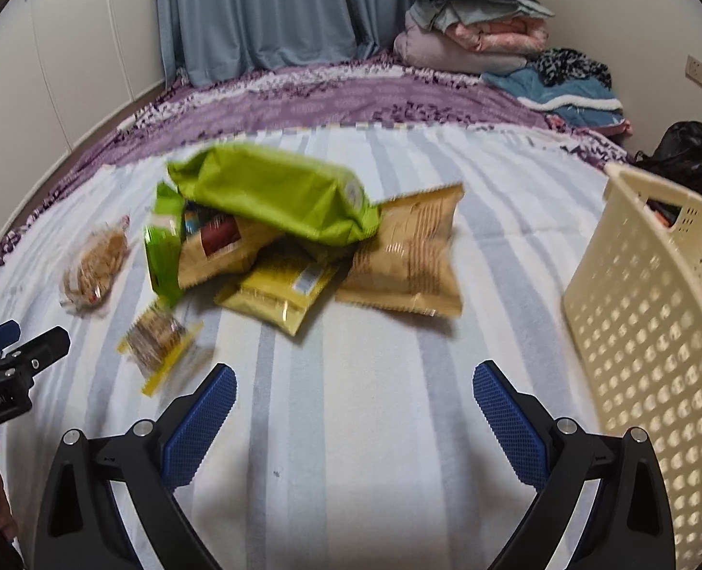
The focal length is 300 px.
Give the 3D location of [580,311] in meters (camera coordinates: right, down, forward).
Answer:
(0.145, 0.017, 0.145)

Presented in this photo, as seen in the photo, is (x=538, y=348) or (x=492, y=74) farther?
(x=492, y=74)

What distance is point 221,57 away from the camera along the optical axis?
3.196 feet

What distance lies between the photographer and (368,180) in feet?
0.949

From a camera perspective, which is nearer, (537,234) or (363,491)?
(363,491)

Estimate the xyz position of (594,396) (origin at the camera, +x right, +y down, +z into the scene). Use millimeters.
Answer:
(146, 68, 123)

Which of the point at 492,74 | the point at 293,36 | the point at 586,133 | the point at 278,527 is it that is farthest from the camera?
the point at 293,36

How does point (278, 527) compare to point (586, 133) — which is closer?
point (278, 527)

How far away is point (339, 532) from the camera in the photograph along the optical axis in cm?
10.1

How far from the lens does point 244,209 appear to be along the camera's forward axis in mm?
163

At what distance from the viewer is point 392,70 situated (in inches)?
36.90

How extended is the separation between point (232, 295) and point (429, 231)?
135mm

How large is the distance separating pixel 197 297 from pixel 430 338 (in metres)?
0.165

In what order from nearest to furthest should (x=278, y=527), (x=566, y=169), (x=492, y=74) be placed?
(x=278, y=527)
(x=566, y=169)
(x=492, y=74)

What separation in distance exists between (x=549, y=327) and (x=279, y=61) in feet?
4.894

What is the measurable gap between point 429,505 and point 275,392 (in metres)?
0.100

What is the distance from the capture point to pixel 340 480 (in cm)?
11.9

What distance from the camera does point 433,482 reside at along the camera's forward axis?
0.115m

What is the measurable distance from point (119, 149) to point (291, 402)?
1040 millimetres

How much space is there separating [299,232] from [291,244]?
0.161 feet

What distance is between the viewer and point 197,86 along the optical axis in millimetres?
1057

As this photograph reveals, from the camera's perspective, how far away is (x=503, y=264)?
0.199m

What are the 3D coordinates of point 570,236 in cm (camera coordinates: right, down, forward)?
(19.9, -4.3, 21.3)
